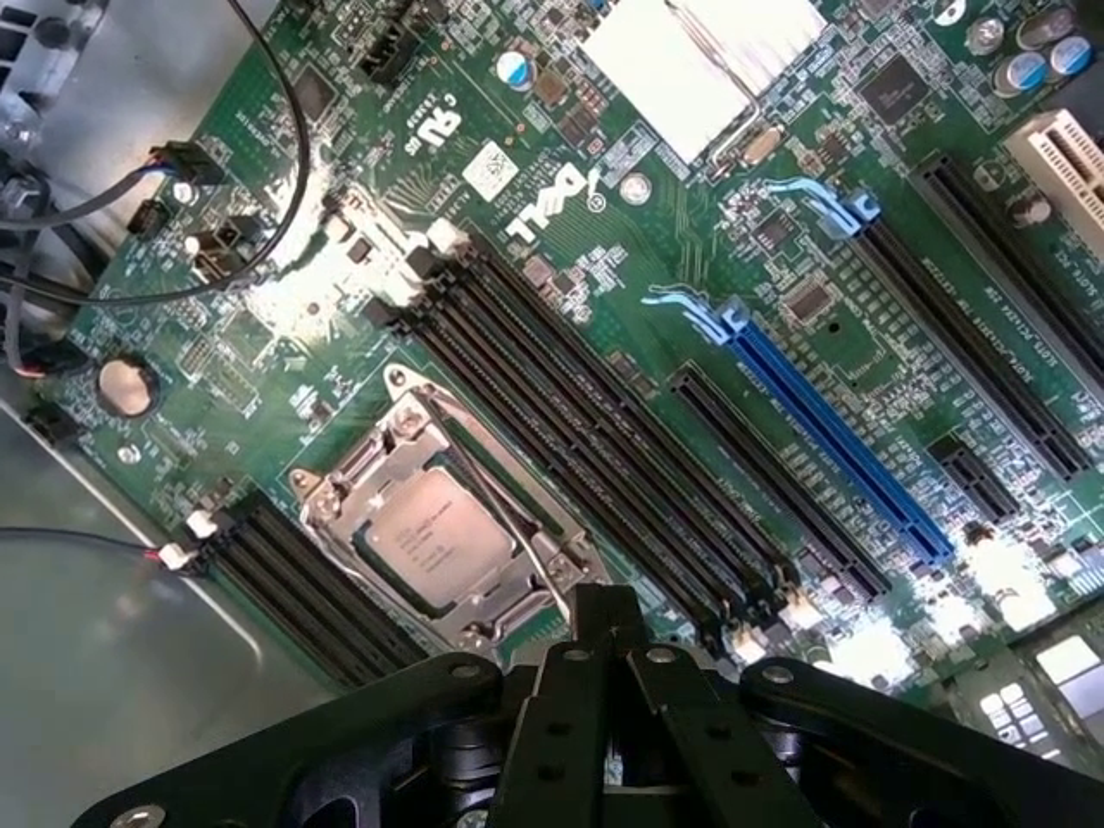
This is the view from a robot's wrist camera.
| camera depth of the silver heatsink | 16.8 cm |
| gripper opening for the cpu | 4.2 cm |
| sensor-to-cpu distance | 22.7 cm |
